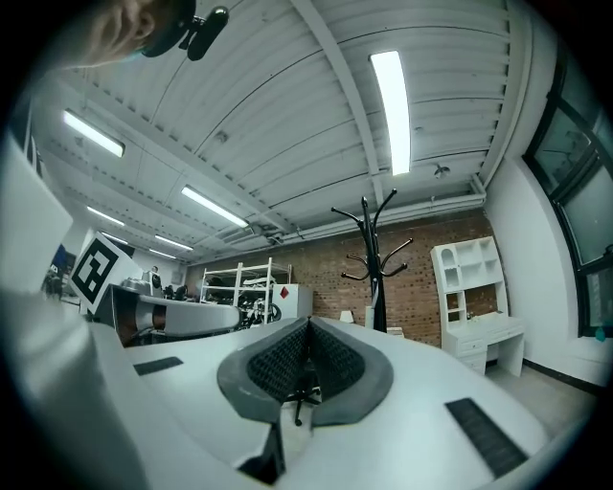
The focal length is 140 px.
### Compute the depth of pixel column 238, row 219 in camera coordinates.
7.5 ft

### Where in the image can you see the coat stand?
column 374, row 264

